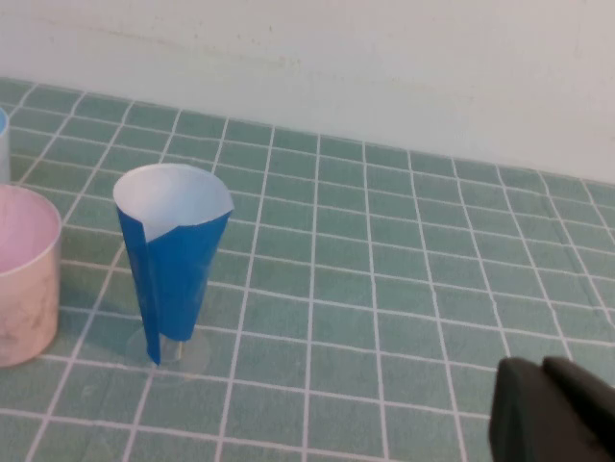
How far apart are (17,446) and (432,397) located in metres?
0.23

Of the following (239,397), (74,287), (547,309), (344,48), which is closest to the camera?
(239,397)

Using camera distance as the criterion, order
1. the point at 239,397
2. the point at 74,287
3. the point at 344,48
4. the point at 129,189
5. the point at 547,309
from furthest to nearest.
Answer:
the point at 344,48
the point at 547,309
the point at 74,287
the point at 239,397
the point at 129,189

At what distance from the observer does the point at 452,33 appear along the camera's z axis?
19.54 inches

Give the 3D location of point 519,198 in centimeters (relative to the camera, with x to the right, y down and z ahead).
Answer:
(20.3, -3.8, 54.0)

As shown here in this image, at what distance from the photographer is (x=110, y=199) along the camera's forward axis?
43.4 centimetres

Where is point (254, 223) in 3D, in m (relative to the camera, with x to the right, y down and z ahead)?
(-0.035, -0.012, 0.444)

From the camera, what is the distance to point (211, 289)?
1.266ft

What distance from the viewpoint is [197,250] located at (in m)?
0.27

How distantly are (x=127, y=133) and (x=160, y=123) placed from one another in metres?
0.03

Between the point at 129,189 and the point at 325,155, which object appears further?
the point at 325,155

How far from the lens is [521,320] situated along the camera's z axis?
1.374 ft

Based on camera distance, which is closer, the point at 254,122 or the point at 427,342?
the point at 427,342

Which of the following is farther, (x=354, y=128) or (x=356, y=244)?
(x=354, y=128)

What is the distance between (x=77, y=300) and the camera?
0.36m

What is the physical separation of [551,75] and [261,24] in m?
0.26

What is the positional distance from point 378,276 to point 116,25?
312mm

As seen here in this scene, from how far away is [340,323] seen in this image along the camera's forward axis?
1.259ft

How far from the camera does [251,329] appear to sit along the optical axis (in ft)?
1.20

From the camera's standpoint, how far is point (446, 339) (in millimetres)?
391

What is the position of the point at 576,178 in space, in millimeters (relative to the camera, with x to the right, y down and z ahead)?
(276, -61, 586)

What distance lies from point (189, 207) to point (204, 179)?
1.6 cm

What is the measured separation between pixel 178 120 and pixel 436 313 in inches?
11.44
